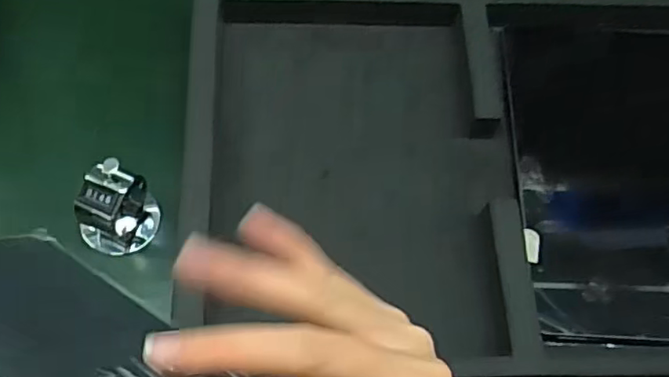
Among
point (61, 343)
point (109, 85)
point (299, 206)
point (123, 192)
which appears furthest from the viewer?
point (109, 85)

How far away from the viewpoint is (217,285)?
202 mm

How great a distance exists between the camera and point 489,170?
0.43 metres

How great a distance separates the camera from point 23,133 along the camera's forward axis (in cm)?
44.2

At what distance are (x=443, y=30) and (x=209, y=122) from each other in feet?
0.67

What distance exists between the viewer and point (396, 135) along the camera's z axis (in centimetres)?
45.0

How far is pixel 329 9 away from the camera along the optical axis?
49.2 centimetres

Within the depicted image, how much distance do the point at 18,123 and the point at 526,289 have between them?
0.38 metres

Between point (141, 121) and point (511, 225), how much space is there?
0.28 meters

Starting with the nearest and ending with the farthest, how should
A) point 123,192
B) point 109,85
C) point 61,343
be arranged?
point 61,343, point 123,192, point 109,85

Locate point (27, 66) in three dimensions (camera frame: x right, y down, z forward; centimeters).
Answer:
(-24.1, -9.5, 47.0)

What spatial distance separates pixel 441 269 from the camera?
15.36 inches

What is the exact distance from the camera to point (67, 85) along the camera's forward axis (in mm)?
466

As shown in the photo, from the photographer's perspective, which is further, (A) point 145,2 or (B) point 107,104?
(A) point 145,2

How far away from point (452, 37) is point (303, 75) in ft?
0.40

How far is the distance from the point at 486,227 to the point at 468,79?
0.12m

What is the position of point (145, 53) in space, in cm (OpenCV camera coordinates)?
(-15.0, -10.5, 47.8)

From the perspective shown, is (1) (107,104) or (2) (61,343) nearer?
(2) (61,343)

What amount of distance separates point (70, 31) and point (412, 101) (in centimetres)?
28.1

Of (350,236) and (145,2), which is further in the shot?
(145,2)

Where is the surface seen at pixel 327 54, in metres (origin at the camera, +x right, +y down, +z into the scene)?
(-0.006, -0.103, 0.481)

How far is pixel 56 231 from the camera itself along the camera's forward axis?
401mm

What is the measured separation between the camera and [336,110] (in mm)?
454
